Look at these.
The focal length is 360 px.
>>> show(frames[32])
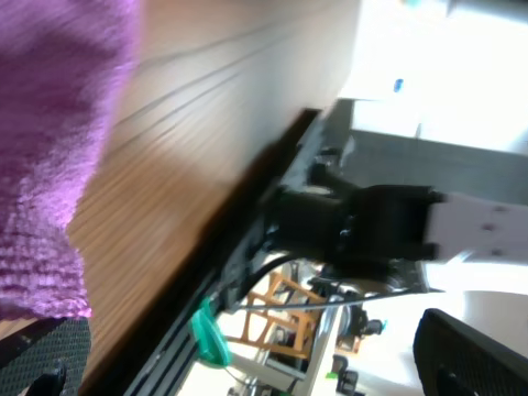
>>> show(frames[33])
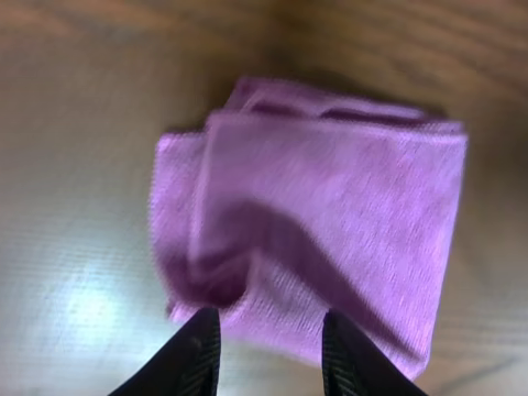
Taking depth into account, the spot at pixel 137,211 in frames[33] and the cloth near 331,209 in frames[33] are 10.2 cm apart.
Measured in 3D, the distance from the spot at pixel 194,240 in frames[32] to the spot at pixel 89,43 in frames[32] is 16.7 cm.
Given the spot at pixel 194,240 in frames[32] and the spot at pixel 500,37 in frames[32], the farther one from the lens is the spot at pixel 500,37 in frames[32].
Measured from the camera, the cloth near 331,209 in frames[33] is 19.4 cm away.
